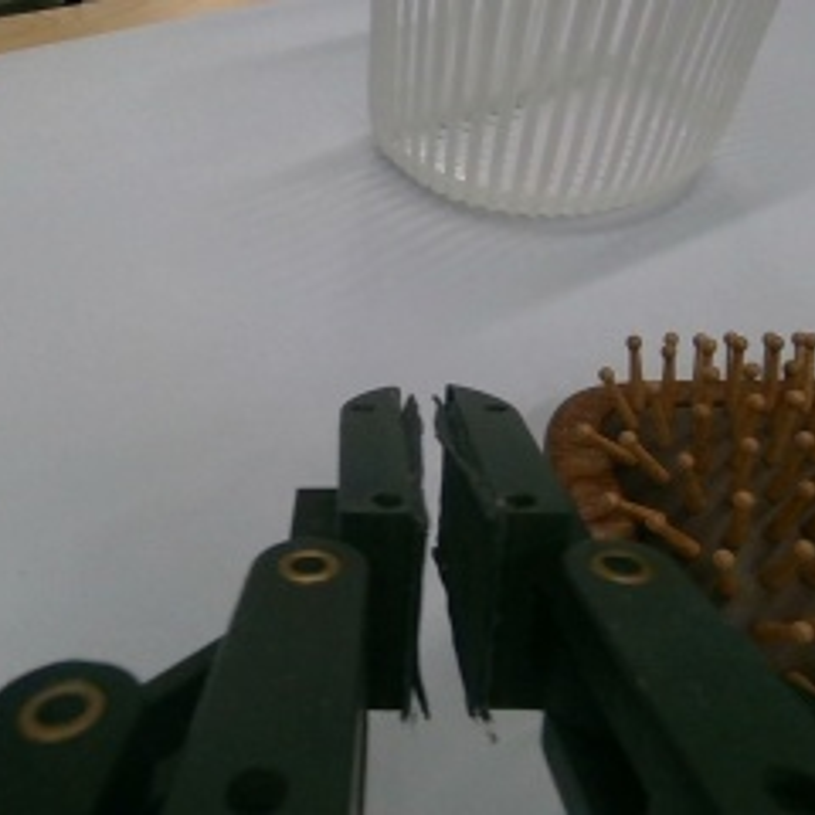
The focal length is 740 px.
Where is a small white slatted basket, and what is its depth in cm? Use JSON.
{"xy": [555, 103], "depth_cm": 20.0}
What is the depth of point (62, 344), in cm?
19.4
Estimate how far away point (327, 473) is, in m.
0.168
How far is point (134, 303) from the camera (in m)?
0.205
